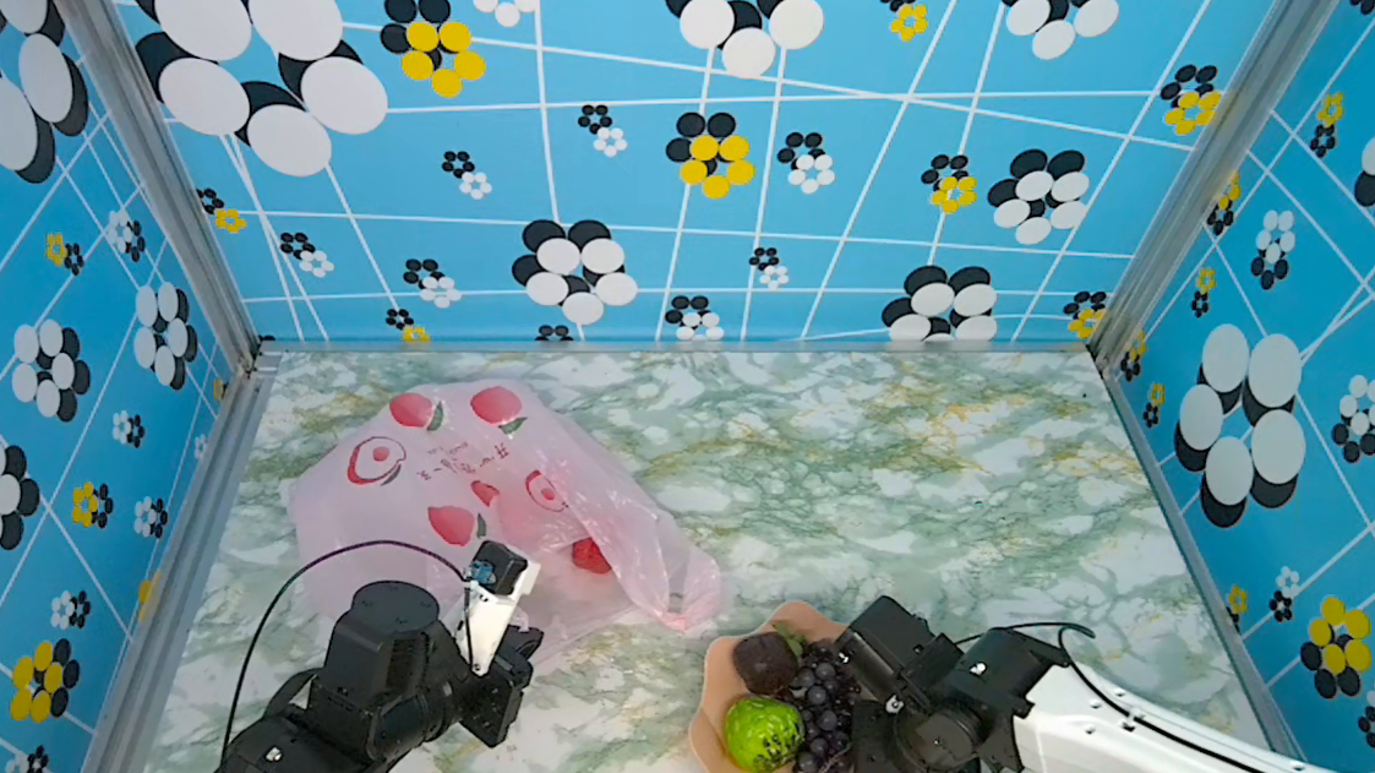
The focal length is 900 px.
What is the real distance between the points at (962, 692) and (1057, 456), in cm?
62.8
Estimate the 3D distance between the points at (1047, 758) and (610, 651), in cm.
48.1
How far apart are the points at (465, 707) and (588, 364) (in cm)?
63.3
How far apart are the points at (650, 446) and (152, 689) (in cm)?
61.4
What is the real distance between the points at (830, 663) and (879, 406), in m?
0.410
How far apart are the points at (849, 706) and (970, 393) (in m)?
0.506
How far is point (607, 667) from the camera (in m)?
0.940
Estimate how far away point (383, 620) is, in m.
0.572
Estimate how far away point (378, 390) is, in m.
1.186
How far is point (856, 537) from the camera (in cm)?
104.5
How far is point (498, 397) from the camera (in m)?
0.971
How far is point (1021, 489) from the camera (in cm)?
108.2
